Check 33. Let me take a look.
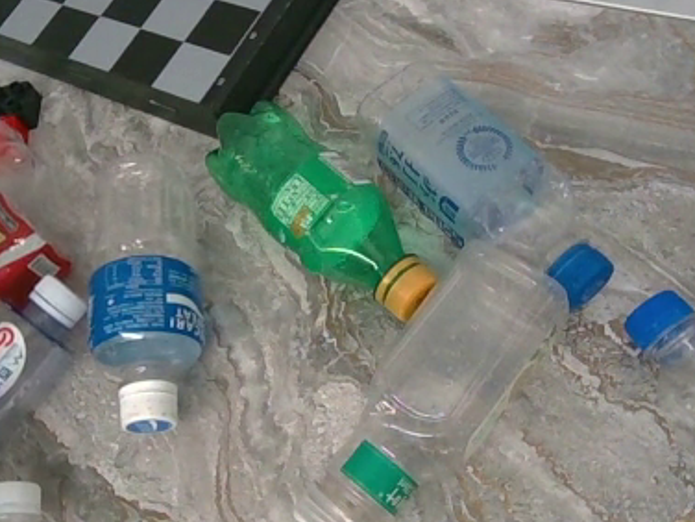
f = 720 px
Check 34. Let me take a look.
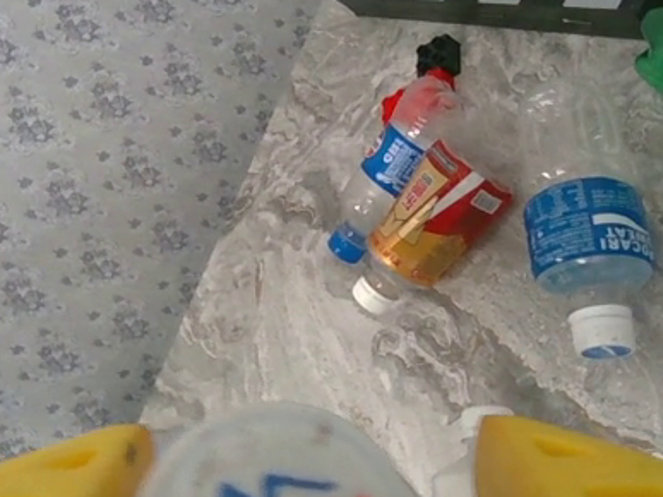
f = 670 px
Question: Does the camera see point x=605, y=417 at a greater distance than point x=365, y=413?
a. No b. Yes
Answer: a. No

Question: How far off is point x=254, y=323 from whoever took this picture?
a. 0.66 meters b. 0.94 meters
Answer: a. 0.66 meters

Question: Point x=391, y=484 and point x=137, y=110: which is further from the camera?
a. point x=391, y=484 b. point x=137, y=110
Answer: b. point x=137, y=110

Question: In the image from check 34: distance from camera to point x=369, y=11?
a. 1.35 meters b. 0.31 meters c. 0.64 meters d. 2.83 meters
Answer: c. 0.64 meters

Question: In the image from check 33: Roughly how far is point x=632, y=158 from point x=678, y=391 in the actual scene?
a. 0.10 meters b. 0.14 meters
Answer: b. 0.14 meters

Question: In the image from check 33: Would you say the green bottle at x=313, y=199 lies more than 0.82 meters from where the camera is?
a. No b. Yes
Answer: a. No

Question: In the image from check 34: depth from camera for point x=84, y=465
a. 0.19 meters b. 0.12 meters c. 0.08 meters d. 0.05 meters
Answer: c. 0.08 meters

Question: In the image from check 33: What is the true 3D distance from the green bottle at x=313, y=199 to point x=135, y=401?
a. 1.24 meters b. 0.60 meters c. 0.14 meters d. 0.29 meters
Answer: c. 0.14 meters

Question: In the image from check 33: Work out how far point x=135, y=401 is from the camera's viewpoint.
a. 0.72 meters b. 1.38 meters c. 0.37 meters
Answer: c. 0.37 meters

